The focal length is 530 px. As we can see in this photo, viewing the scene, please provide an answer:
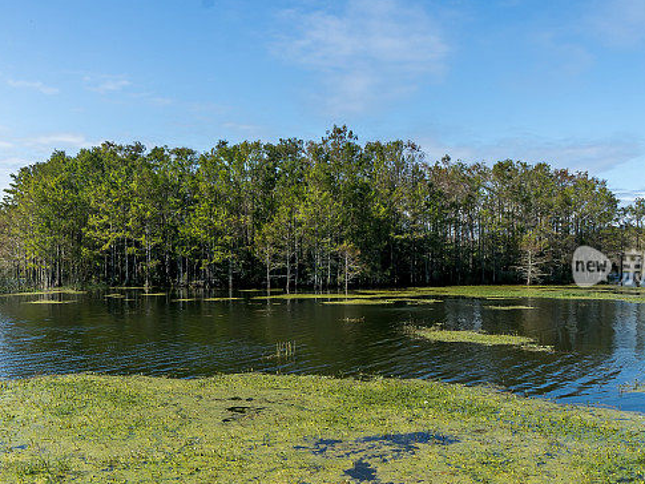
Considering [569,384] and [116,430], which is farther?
[569,384]

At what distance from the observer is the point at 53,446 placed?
45.1 ft

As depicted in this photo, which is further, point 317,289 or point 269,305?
point 317,289

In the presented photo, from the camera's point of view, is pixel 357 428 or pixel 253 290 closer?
pixel 357 428

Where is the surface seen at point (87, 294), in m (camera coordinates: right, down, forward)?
(-29.91, 6.84, 68.32)

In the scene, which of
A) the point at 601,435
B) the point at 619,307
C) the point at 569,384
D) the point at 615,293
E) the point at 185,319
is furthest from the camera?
the point at 615,293

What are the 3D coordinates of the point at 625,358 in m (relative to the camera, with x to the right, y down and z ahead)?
(16.02, 6.19, 27.48)

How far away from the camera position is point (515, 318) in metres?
44.2

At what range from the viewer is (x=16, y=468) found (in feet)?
40.0

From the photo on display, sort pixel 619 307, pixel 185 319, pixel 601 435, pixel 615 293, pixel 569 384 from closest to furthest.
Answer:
pixel 601 435 < pixel 569 384 < pixel 185 319 < pixel 619 307 < pixel 615 293

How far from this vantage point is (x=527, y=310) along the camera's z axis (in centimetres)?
5086

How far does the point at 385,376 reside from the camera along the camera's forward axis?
22675 millimetres

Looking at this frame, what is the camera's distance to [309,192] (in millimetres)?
79686

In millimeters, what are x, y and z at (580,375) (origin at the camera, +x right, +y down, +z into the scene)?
(11625, 6055, 23449)

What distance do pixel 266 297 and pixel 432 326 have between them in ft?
102

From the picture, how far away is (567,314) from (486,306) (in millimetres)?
8821

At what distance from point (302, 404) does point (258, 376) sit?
4.82 m

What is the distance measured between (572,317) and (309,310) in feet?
77.0

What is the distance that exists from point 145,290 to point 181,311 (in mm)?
29389

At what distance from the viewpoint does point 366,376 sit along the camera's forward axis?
22.6 meters

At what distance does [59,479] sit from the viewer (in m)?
11.6

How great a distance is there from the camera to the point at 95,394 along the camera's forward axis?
19.4m

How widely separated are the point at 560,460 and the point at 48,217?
81.9m
